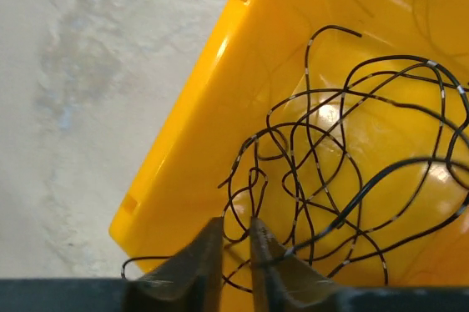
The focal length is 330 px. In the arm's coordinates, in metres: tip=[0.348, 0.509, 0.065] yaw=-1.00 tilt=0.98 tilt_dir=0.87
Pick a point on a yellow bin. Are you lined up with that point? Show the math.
Yellow bin: pixel (444, 21)
Going straight down, the gripper lands at: (265, 219)
Error right in the image ≈ 0.083 m
Error up in the image ≈ 0.074 m
Image right, in the arm's axes = (cos(yaw), sin(yaw)) = (cos(-1.00), sin(-1.00)) = (0.540, -0.841)
Image up, in the arm's axes = (-sin(yaw), cos(yaw)) = (0.841, 0.540)
Move = error right × image right + error up × image up = 0.083 × (0.540, -0.841) + 0.074 × (0.841, 0.540) = (0.107, -0.030) m
New position = tip + move = (0.348, 0.509) + (0.107, -0.030) = (0.455, 0.479) m
Length of the move = √(0.107² + (-0.030)²) = 0.111 m
Lined up (within 0.02 m)? 0.111 ≥ 0.02, so no
